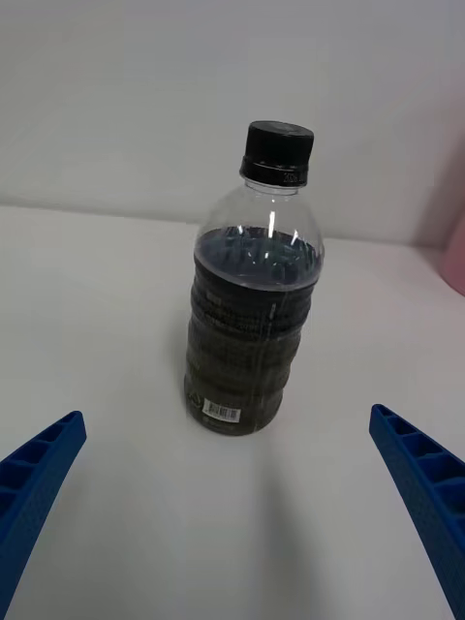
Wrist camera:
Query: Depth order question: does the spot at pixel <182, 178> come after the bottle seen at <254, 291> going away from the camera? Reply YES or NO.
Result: YES
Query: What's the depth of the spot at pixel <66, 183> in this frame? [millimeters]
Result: 469
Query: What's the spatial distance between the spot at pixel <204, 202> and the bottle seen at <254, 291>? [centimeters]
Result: 33.8
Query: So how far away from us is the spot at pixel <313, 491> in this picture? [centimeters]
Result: 21.5
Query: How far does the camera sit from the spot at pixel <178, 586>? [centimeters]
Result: 17.0
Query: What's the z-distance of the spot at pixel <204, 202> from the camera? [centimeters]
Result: 48.9
